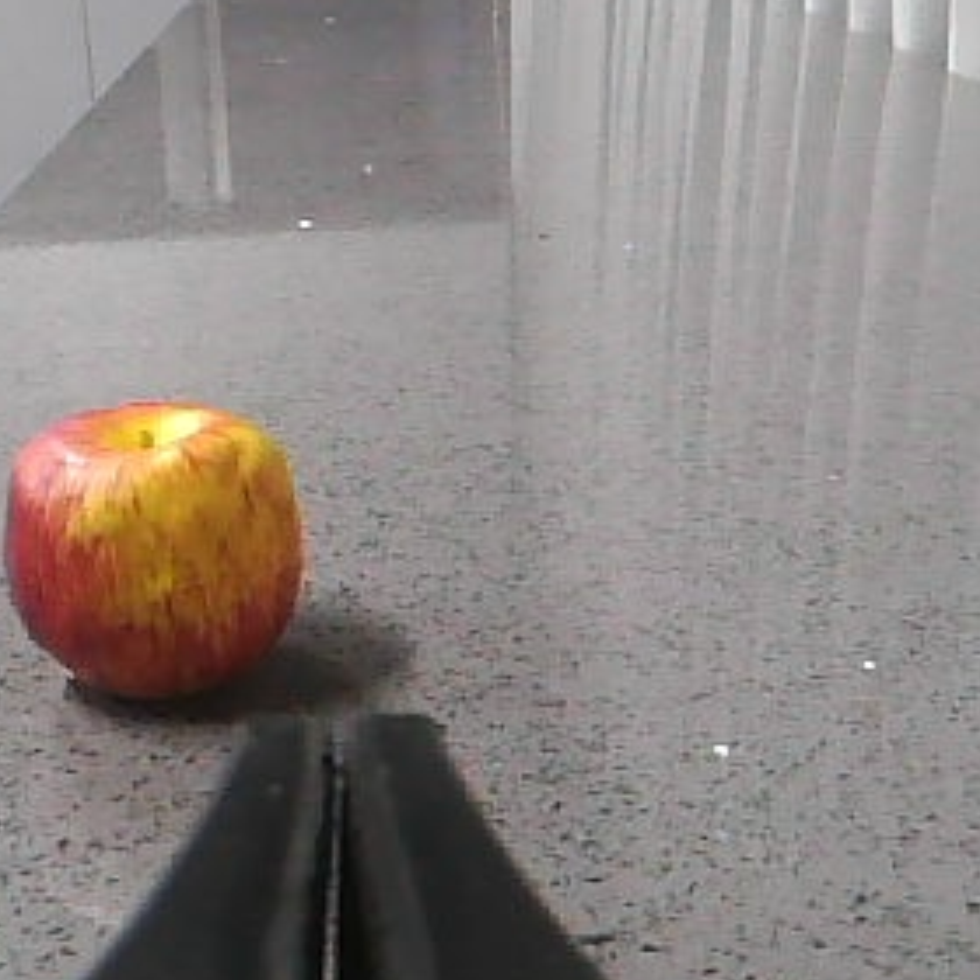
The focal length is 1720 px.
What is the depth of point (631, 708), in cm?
40.7
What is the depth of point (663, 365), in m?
0.662
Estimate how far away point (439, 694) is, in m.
0.416
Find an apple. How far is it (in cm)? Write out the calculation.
Pixel: (159, 544)
Endpoints: (5, 551), (306, 551)
Size in the image = 306 - 5 = 301 px
Physical size ~ 7.1 cm
Distance = focal length * physical size / size in the image = 1720 * 7.1 / 301 = 40.6 cm
